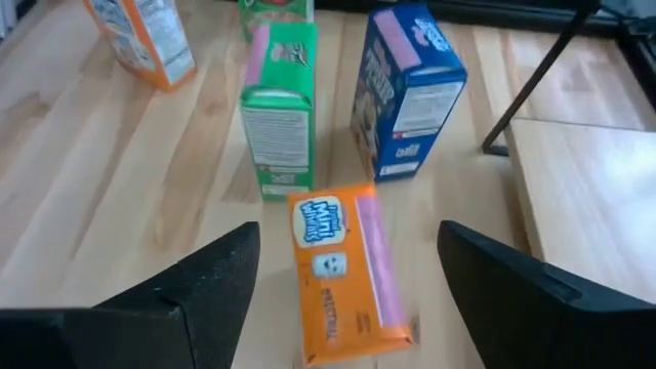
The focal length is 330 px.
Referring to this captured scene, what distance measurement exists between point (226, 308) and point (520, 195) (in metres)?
0.25

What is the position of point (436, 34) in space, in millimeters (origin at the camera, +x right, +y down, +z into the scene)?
(69, -94, 212)

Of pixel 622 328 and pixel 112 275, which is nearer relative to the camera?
pixel 622 328

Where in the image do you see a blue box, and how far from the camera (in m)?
(407, 92), 0.202 m

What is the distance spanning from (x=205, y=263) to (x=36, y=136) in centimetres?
34.0

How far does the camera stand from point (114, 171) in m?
0.29

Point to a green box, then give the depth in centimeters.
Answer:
(277,121), 19.2 centimeters

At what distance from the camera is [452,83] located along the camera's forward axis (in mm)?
202

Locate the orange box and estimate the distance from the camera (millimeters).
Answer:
(340, 269), 133 millimeters

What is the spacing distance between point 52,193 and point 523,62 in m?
0.50

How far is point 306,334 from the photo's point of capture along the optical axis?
12.3cm

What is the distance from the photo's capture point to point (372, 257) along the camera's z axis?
136mm

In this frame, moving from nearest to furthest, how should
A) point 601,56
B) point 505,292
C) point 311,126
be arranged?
point 505,292 < point 311,126 < point 601,56

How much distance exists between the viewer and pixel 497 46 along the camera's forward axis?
0.41 metres

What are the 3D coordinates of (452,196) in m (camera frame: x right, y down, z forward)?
(0.110, 0.012, 0.295)

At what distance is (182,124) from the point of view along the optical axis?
32.2 cm

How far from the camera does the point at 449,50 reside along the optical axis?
205 mm

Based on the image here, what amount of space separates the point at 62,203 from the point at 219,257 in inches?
10.81

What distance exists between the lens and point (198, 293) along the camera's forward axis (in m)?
0.07

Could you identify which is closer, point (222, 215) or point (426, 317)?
point (426, 317)
